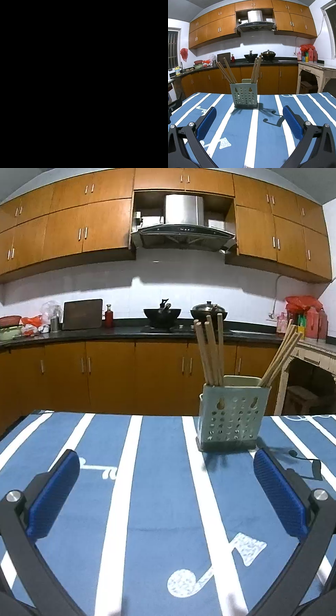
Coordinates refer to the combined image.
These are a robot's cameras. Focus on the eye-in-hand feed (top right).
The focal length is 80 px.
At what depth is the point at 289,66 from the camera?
1.405 metres

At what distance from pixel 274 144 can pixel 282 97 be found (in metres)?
0.345

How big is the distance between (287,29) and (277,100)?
1.664m

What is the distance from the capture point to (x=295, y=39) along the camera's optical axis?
166.7 cm

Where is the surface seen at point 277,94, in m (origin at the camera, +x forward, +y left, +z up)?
(1.634, -0.553, -0.216)

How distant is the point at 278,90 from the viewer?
62.81 inches

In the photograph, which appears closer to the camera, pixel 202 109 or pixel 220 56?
pixel 202 109

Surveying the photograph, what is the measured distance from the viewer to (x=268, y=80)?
155.2 centimetres

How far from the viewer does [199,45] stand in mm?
1761

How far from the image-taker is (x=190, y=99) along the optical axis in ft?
1.629

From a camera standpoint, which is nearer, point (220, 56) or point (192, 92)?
point (192, 92)

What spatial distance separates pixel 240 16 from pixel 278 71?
1.753 meters

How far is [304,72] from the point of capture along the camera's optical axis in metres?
1.316

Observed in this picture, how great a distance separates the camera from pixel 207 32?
1523 mm

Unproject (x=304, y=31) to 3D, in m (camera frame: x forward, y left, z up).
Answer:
(1.258, -1.259, 1.229)

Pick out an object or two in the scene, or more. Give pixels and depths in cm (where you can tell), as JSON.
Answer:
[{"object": "pale green perforated utensil holder", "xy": [245, 95], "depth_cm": 39.0}, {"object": "worn white side table", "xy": [323, 72]}]

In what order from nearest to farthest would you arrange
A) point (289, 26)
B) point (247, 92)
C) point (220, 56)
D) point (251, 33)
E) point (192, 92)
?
point (247, 92) < point (289, 26) < point (192, 92) < point (251, 33) < point (220, 56)

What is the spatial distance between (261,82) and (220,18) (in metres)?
1.904
